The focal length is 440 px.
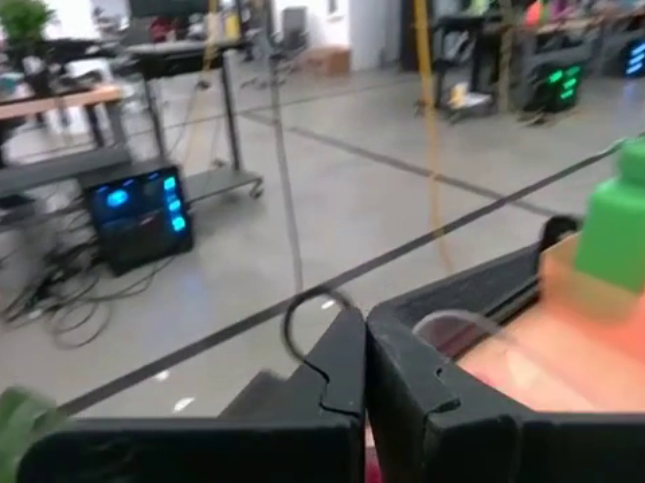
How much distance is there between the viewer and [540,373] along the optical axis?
400 mm

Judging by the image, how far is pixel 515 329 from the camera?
17.94 inches

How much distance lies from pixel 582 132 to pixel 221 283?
3450mm

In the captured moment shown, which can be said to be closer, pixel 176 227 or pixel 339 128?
pixel 176 227

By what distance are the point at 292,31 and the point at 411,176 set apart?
357.4 cm

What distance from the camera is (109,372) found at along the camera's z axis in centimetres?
164.0

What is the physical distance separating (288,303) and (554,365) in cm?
160.1

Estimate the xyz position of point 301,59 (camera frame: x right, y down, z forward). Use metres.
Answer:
(-0.284, -2.462, 5.890)

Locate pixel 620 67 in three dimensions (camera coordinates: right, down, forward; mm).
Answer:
(3547, -2075, 5190)

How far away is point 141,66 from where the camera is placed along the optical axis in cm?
232.5

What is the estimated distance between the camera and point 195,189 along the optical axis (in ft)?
9.631

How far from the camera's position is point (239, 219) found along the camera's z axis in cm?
273.9

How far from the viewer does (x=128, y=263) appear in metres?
2.373

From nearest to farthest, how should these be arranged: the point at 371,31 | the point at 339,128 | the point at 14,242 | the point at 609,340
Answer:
the point at 609,340 → the point at 14,242 → the point at 339,128 → the point at 371,31

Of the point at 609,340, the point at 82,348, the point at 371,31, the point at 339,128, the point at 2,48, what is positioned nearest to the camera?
the point at 609,340

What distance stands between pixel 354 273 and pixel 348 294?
170 mm

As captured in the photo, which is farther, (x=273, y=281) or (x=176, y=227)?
(x=176, y=227)

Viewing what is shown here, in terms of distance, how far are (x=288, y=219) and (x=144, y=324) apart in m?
1.107

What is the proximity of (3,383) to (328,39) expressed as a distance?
5.453 meters

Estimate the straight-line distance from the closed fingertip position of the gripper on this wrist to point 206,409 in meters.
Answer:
1.507

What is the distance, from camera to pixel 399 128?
4.261m

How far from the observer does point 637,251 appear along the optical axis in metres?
0.415

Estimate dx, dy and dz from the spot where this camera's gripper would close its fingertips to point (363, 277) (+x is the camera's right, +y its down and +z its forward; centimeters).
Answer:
(18.9, 15.3, 200.6)

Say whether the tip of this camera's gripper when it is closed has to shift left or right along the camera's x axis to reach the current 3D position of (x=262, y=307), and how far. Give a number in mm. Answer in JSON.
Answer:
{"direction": "left", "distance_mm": 277}

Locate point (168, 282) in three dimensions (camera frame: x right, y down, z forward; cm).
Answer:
(-77.0, 20.5, 216.4)

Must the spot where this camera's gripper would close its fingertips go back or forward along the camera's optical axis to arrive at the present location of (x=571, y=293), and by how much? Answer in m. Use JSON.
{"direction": "forward", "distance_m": 0.336}

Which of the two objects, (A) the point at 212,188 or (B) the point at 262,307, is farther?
(A) the point at 212,188
